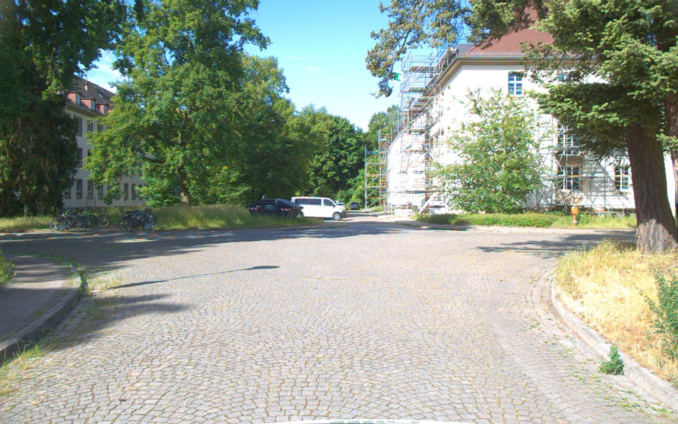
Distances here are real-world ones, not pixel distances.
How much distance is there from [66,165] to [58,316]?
33.2 metres

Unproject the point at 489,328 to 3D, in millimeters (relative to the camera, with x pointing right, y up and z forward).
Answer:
(1760, -1384, 6894)

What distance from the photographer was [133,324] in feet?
24.4

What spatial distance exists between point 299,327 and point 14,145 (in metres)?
34.3

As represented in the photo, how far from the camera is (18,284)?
1060 cm

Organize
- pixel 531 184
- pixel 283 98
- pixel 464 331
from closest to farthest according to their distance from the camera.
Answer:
pixel 464 331
pixel 531 184
pixel 283 98

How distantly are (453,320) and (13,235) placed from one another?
2650 centimetres

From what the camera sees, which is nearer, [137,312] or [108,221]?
[137,312]

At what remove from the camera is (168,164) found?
56374 mm

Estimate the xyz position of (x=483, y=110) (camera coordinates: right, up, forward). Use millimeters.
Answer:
(10801, 7268, 44410)

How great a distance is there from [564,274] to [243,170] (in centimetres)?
5775

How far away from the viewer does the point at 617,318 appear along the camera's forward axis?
6.94m

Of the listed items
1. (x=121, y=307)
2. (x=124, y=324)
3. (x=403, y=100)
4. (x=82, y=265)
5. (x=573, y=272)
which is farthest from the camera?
(x=403, y=100)

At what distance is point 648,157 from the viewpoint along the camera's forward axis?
11847 millimetres

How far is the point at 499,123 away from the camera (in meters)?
37.9

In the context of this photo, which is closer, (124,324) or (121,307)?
(124,324)

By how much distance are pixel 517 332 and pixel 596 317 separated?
120 cm

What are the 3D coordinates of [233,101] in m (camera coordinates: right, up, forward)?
(-9.97, 9.19, 51.15)

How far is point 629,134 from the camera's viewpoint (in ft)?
40.1

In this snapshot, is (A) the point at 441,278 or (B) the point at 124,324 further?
(A) the point at 441,278

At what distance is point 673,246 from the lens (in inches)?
456

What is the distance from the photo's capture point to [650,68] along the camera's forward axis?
9.23m

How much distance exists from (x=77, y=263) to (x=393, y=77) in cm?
958
